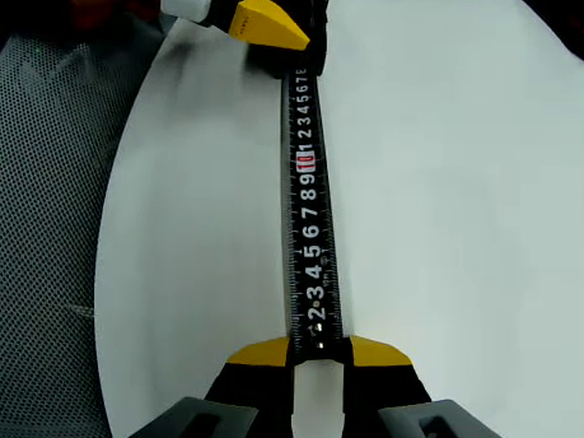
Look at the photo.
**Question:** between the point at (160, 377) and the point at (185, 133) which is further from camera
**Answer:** The farther one is the point at (185, 133).

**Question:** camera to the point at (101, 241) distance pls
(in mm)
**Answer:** The camera is 166 mm from the point at (101, 241).

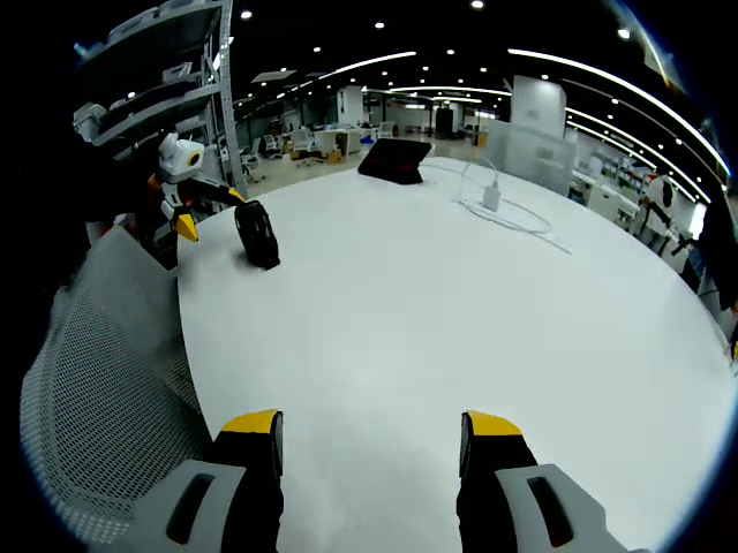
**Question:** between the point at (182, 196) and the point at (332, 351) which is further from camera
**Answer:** The farther one is the point at (182, 196).

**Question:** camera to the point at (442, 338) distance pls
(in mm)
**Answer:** The camera is 221 mm from the point at (442, 338).

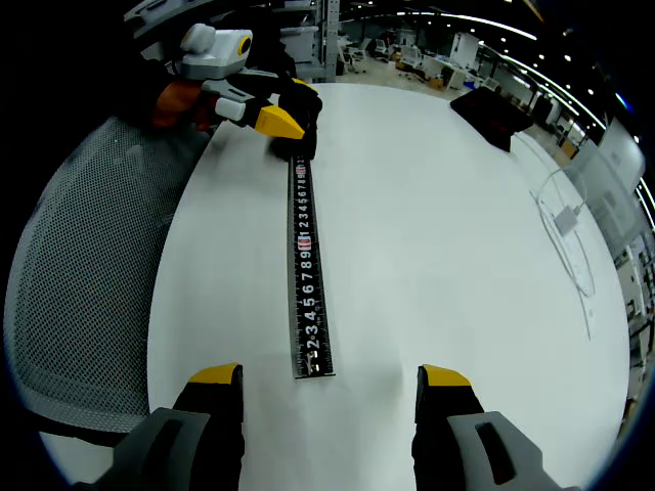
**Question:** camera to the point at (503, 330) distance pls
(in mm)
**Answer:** The camera is 148 mm from the point at (503, 330).

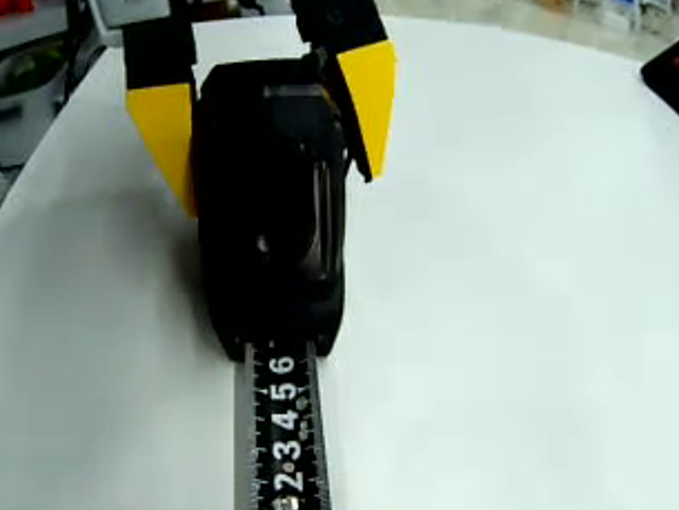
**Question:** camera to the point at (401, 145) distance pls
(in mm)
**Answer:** The camera is 254 mm from the point at (401, 145).

